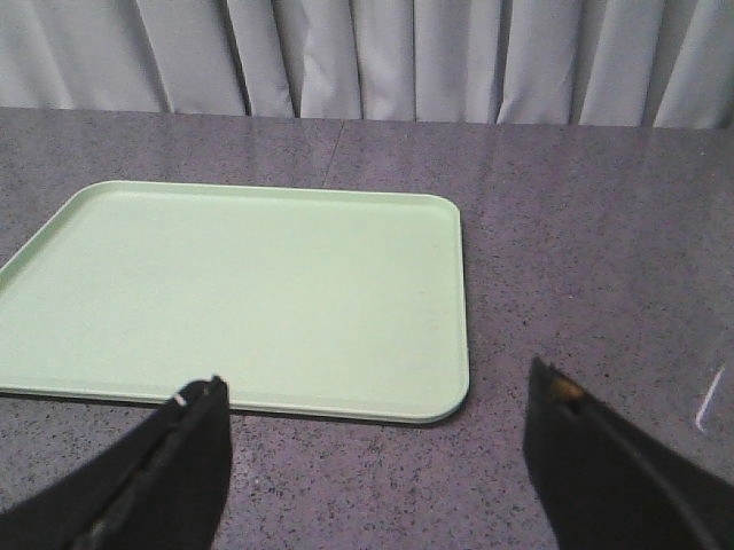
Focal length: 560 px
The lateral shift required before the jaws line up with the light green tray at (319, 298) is 4.0 centimeters left.
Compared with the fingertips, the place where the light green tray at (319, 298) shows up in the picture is higher.
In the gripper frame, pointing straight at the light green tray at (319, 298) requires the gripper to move down.
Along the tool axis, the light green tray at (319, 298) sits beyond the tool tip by 30.9 centimeters.
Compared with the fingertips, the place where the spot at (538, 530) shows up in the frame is lower.
